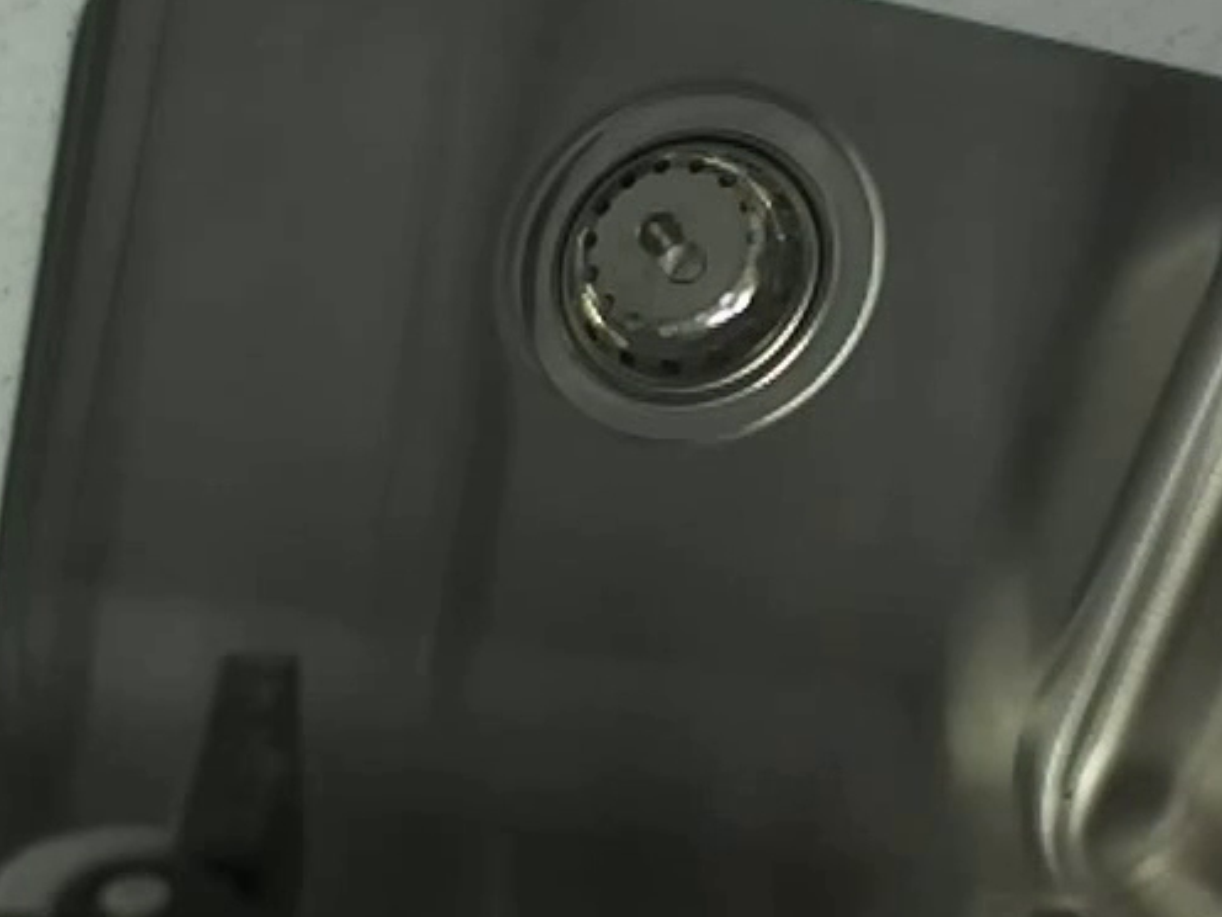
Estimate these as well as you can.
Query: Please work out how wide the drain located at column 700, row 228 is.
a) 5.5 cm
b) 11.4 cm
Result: b
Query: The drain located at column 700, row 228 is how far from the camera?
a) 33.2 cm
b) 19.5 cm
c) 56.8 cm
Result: c
